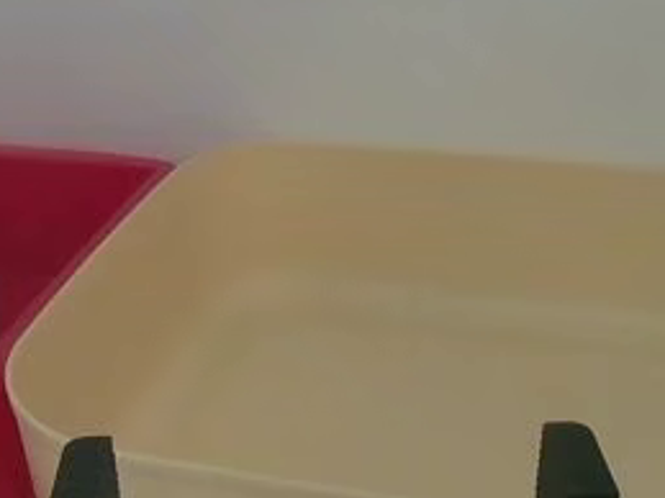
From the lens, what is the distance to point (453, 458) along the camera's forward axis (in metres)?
0.400

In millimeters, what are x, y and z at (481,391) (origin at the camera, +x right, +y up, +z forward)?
(64, -61, 440)

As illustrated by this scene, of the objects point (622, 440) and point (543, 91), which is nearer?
point (622, 440)

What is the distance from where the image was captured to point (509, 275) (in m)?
0.491

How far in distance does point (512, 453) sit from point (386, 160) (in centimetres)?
15.1

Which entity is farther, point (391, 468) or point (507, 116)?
point (507, 116)

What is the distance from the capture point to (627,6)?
0.443 m

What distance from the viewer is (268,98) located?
487 millimetres

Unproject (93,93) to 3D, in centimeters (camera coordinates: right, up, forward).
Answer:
(-12.0, 7.8, 50.1)

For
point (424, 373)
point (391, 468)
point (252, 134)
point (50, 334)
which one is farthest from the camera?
point (252, 134)

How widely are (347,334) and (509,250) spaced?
87 millimetres

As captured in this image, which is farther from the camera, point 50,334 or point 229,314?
point 229,314

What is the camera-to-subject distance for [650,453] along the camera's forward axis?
1.333ft

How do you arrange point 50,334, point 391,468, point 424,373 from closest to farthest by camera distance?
1. point 50,334
2. point 391,468
3. point 424,373

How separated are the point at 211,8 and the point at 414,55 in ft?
0.319

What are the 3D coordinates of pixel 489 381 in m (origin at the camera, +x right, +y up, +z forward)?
(0.068, -0.057, 0.446)

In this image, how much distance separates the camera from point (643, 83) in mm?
456

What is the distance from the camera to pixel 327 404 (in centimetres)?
42.8

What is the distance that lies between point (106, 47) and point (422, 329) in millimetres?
205

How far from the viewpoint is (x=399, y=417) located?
42.2 centimetres

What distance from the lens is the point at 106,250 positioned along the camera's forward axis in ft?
1.258

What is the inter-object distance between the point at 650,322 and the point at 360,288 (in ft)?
0.451

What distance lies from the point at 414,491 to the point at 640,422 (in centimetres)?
10.6
